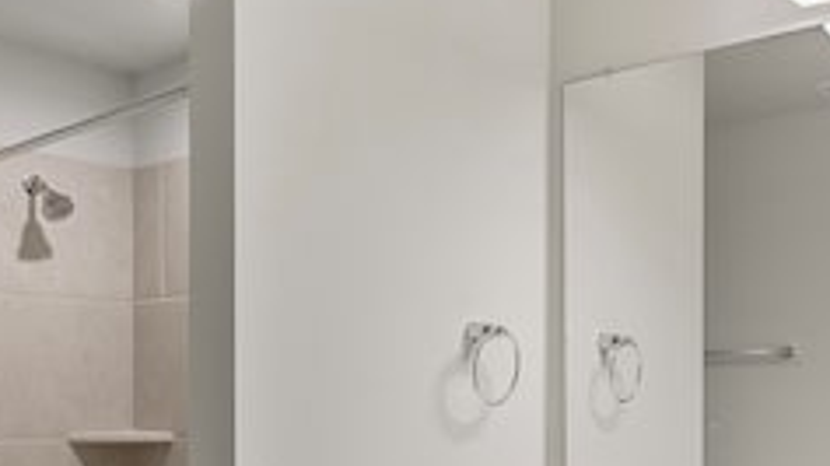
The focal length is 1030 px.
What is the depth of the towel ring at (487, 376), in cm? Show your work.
Endpoints: (493, 322), (493, 408)
True size ≈ 18.3 cm
Apparent size = 408 - 322 = 86 px
Depth = focal length × true size / apparent size = 1030 × 18.3 / 86 = 219.2 cm
